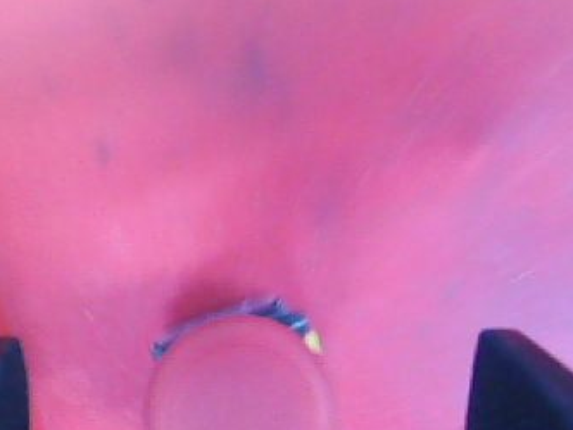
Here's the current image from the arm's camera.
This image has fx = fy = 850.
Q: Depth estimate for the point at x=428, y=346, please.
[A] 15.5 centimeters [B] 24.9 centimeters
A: [B] 24.9 centimeters
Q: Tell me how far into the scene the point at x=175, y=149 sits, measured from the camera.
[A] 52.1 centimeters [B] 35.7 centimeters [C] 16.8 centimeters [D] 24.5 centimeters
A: [D] 24.5 centimeters
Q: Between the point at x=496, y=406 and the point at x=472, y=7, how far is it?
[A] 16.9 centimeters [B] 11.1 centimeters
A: [A] 16.9 centimeters
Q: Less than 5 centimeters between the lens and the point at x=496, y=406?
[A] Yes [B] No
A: [B] No
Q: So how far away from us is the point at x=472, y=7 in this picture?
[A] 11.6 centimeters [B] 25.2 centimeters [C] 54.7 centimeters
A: [B] 25.2 centimeters
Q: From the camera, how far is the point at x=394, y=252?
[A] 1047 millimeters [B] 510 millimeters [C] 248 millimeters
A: [C] 248 millimeters
